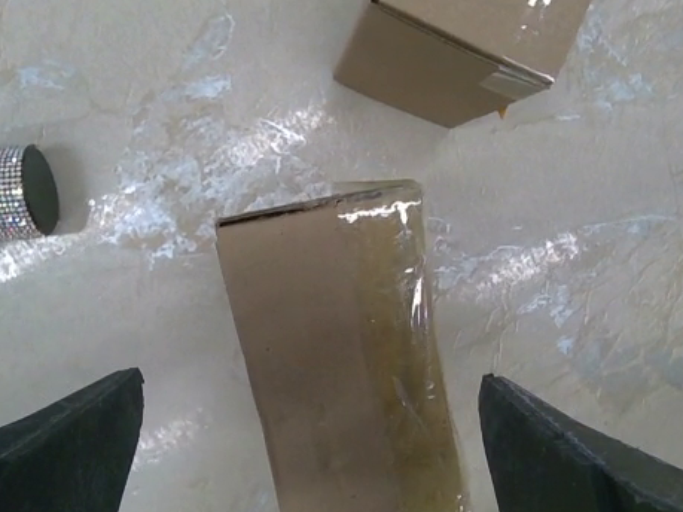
The camera sees the point at (x=628, y=299) at a depth of 29.3 cm.
Straight-line distance, the point at (x=628, y=299) to the point at (x=674, y=32): 13.2 cm.
The point at (x=659, y=298) sits 29.4 cm from the camera.
Between the point at (x=402, y=421) and the point at (x=182, y=45), the distance is 19.1 cm.
